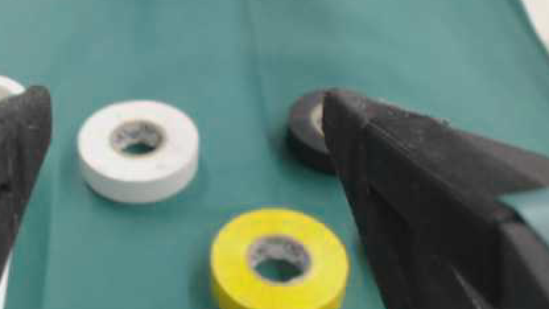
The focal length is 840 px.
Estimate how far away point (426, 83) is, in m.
0.613
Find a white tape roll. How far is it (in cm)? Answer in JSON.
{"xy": [137, 147], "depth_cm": 55.4}
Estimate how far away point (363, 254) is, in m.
0.484
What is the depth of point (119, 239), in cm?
48.9
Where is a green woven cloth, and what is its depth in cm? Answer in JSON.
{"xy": [404, 15], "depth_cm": 68.7}
